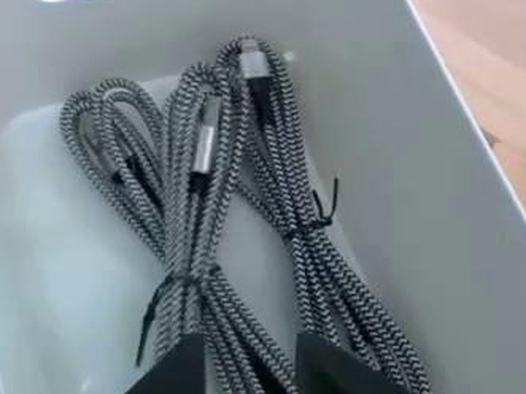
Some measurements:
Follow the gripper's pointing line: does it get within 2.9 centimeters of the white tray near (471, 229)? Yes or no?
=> no
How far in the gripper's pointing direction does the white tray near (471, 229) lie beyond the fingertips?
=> 1.7 inches in the pointing direction.
